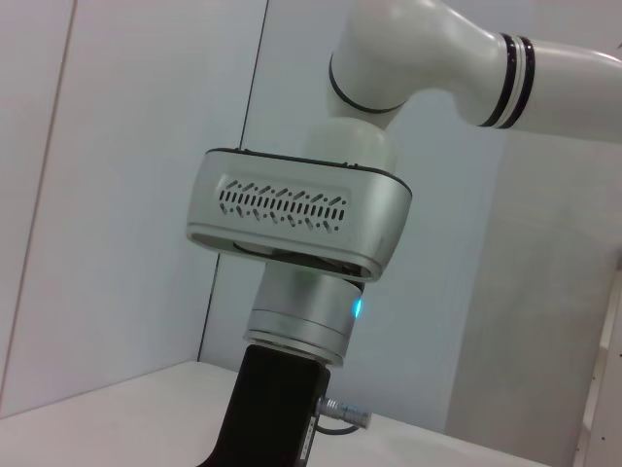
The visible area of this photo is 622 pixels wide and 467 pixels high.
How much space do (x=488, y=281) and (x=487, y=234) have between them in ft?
0.465

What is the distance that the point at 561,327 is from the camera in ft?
5.750

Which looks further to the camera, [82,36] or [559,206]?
[559,206]

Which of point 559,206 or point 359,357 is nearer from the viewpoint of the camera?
point 359,357

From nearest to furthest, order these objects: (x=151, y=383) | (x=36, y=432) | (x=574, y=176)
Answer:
(x=36, y=432)
(x=151, y=383)
(x=574, y=176)

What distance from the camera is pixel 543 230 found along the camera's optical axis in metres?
1.758

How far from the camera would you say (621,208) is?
171.7 cm

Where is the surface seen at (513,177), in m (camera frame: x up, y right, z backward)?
(0.174, 0.618, -1.765)

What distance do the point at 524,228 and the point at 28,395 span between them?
59.27 inches

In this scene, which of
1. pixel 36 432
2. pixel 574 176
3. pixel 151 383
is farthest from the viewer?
pixel 574 176

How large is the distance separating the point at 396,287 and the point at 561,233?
1058 mm

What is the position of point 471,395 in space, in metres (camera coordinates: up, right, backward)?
(-0.479, 0.502, -1.791)

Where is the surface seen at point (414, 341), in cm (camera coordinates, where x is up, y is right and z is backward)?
(-15.8, 16.4, -88.6)

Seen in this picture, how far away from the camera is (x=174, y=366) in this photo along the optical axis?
2.852 feet

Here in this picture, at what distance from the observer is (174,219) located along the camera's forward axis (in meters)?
0.793

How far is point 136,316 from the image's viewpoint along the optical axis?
0.750 m

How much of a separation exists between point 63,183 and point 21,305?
0.124 m

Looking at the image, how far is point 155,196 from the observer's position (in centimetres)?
74.3

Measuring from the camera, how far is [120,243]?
2.263 feet

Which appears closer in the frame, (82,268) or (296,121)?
(82,268)

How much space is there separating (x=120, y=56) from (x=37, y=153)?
0.149 metres

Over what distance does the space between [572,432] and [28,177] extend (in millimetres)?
1713

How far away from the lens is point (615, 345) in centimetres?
168.8
